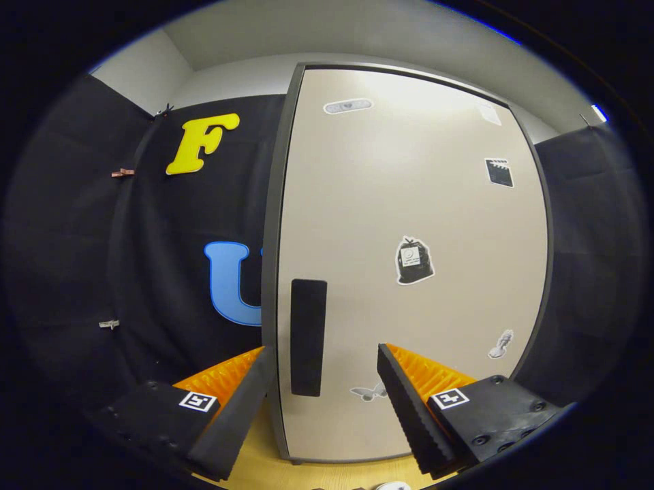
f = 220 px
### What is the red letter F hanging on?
The F is yellow, and it's on dark fabric.

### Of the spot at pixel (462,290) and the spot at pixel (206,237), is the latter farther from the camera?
Yep.

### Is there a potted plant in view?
No, there is no potted plant in view.

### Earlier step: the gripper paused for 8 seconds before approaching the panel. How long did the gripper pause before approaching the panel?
It paused for 8 seconds.

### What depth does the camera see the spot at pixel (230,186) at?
Approximately 26.7 inches.

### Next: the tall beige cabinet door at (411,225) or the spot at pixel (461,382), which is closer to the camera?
The spot at pixel (461,382) is closest.

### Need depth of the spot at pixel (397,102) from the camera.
Close to 8.6 inches.

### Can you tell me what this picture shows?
A two-fingered gripper faces a pale panel with stickers on it, with dark fabric and large colourful letters behind.

